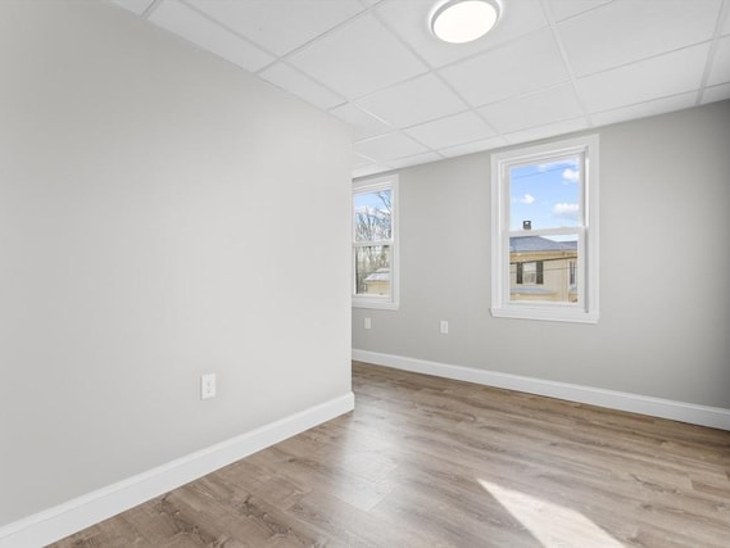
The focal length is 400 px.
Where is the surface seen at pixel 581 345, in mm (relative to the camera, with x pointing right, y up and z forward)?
(1838, -611, 3413)

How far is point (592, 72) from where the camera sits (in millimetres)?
2426

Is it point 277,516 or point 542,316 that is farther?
point 542,316

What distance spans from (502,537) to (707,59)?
9.00 ft

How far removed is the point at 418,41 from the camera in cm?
209

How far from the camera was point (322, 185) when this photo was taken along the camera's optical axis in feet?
9.61

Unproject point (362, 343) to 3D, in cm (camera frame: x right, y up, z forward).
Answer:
(-4, -86, 490)

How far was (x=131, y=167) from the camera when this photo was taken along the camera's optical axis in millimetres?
1851

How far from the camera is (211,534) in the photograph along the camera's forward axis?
64.6 inches

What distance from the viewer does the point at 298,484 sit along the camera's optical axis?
6.68 feet

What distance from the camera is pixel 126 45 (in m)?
1.83

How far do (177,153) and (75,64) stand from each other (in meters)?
0.53

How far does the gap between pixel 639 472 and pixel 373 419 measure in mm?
1632

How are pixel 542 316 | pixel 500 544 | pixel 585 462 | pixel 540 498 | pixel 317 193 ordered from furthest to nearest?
pixel 542 316, pixel 317 193, pixel 585 462, pixel 540 498, pixel 500 544

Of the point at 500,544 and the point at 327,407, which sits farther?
the point at 327,407

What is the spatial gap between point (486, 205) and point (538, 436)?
7.10 ft

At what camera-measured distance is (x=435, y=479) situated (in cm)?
211

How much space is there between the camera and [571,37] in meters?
2.08

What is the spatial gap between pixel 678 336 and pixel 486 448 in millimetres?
1766

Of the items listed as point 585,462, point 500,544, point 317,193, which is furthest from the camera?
point 317,193

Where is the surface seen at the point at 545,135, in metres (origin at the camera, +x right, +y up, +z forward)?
(1.57, 1.20, 3.48)

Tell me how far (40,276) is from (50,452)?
2.36ft

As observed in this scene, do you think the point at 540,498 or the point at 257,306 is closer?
the point at 540,498
